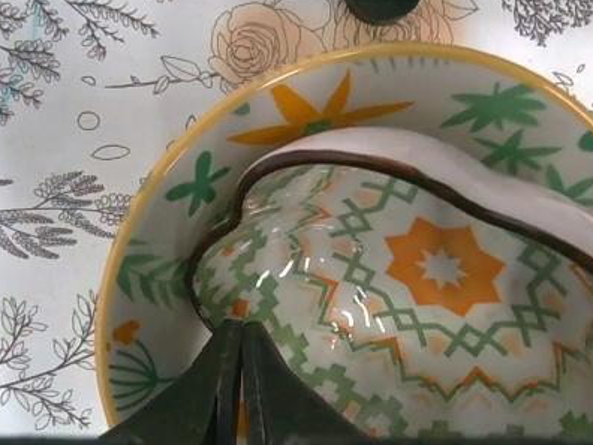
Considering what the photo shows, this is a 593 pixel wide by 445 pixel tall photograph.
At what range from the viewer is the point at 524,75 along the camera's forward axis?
0.118m

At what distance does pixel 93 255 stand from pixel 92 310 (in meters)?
0.018

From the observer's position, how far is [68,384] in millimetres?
178

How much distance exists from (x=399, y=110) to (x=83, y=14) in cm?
10.3

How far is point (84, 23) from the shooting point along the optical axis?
0.171 meters

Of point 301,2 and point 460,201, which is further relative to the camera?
point 301,2

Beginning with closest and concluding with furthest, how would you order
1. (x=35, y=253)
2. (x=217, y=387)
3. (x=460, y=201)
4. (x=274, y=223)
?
(x=217, y=387) < (x=460, y=201) < (x=274, y=223) < (x=35, y=253)

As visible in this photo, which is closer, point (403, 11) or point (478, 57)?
point (478, 57)

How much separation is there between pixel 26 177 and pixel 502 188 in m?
0.133

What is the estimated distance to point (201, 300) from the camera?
0.145 metres

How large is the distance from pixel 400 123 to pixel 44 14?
112 mm

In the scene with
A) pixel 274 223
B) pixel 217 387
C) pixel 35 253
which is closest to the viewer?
pixel 217 387

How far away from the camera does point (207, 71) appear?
0.177 m

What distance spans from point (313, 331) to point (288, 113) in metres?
0.066

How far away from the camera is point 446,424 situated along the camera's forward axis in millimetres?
151

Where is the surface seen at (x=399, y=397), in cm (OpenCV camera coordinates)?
(2.7, 4.7, 15.6)

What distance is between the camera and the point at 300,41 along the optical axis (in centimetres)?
18.0

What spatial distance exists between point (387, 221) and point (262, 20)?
76mm

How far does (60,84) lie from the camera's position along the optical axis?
0.561ft

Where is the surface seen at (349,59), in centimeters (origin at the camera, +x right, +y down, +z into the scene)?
(1.0, -3.1, 11.4)

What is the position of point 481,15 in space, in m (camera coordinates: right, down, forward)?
(0.056, -0.063, 0.188)

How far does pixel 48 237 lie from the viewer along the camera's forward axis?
6.84 inches

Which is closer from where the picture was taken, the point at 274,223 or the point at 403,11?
the point at 274,223
